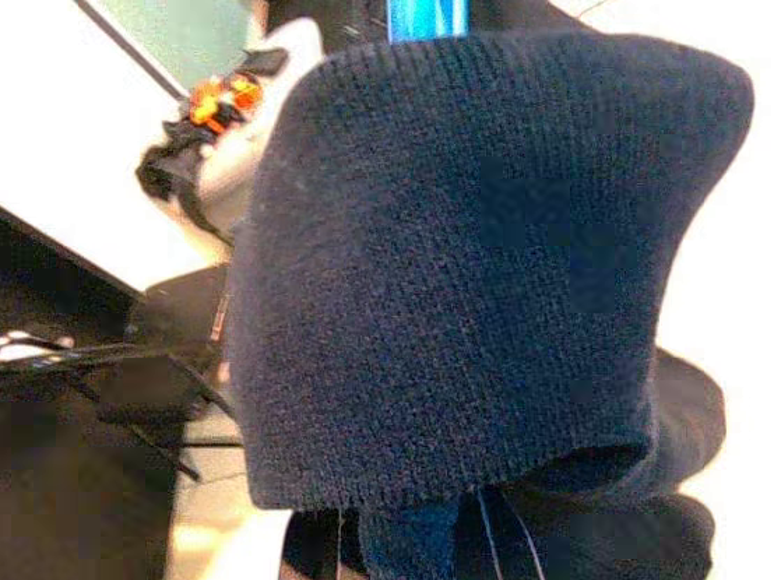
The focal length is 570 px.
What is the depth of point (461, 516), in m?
0.074
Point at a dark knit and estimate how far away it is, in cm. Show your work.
Location: (475, 206)
Endpoints: (490, 37), (490, 482)
Size in the image = 482 - 37 = 445 px
Actual size ≈ 5.1 cm
Distance from the camera = focal length × actual size / size in the image = 570 × 5.1 / 445 = 6.5 cm
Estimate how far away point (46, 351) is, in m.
0.862
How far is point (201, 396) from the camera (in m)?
0.968
